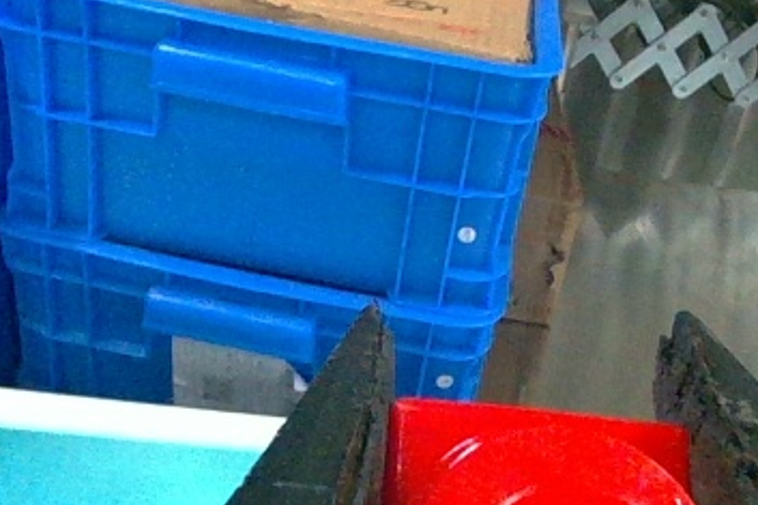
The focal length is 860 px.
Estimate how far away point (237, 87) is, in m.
0.450
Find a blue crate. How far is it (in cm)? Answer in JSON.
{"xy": [305, 153], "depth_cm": 47.9}
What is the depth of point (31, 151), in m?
0.496
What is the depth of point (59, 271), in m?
0.522
